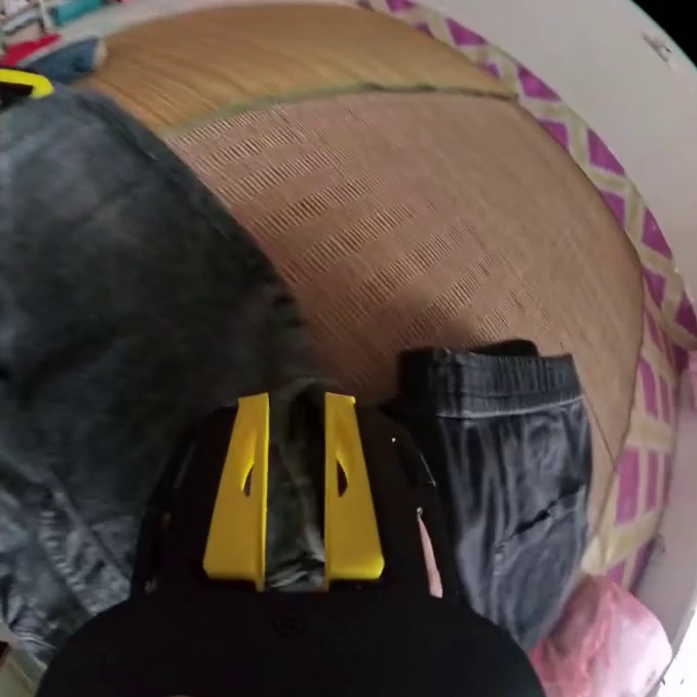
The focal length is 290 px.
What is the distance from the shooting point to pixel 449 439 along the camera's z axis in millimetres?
201

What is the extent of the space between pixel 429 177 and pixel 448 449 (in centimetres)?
44.9

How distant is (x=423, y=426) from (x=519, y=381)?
0.113 m

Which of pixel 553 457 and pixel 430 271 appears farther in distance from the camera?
pixel 430 271

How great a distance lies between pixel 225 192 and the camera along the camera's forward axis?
1.055ft

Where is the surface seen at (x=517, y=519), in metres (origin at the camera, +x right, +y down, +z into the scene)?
(0.168, 0.151, 0.226)

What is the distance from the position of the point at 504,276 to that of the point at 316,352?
1.129ft

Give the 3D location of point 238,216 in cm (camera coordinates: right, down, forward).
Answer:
(-12.2, -16.0, 31.8)

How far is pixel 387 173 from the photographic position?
0.424 metres

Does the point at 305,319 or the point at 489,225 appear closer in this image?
the point at 305,319

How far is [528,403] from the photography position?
247 mm

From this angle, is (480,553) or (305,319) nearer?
(480,553)

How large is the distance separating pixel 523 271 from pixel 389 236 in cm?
26.7

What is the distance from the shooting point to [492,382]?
234 mm

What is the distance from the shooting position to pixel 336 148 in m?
0.408

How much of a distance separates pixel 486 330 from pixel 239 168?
0.390 meters

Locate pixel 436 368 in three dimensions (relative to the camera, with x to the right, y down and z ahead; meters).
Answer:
(0.067, 0.013, 0.219)

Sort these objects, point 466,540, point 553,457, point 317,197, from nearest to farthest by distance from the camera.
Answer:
point 466,540
point 553,457
point 317,197

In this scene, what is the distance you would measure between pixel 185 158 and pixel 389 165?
11.78 inches

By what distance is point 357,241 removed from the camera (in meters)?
0.360

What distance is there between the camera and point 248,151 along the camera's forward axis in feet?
1.162

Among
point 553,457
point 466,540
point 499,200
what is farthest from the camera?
point 499,200

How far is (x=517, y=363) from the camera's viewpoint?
0.829 ft
